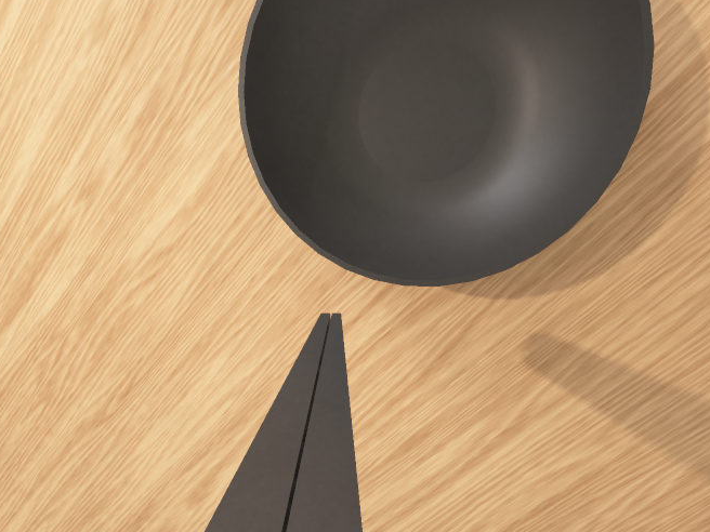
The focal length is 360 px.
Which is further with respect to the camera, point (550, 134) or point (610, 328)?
point (610, 328)

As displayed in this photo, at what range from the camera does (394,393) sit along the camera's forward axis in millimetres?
221

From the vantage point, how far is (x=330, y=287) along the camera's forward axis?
0.219 metres

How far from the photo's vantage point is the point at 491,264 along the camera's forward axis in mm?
155

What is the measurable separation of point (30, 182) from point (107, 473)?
9.07 inches

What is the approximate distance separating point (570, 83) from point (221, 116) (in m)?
0.186

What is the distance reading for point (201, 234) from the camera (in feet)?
0.764

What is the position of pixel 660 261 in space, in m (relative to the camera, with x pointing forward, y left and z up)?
(0.176, -0.153, 0.003)

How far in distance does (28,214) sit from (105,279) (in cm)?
7.6

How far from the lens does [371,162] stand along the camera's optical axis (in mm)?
196

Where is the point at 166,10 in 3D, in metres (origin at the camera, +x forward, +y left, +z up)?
(0.212, 0.112, 0.153)

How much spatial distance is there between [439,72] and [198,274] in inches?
7.46

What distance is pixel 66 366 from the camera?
28.0 centimetres

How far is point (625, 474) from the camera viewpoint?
0.649ft

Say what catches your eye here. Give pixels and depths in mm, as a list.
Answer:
- bowl [442,110]: 183 mm

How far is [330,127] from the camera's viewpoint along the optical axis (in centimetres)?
19.4

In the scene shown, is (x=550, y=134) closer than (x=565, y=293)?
Yes
